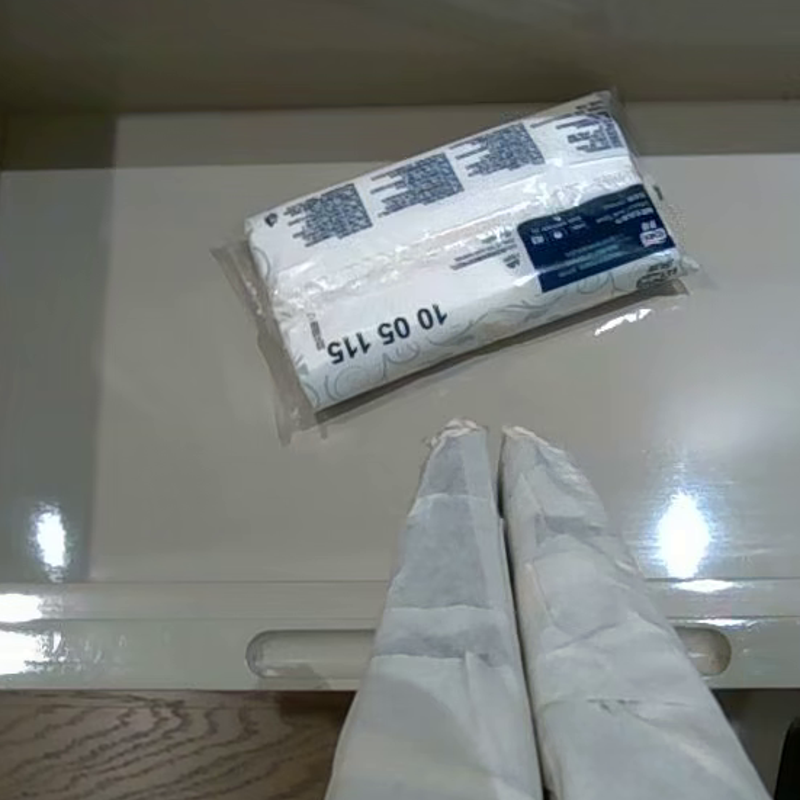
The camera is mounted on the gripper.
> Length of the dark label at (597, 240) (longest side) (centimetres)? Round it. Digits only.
7
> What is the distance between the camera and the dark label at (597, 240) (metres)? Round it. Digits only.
0.44
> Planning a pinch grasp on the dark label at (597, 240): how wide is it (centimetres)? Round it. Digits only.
3
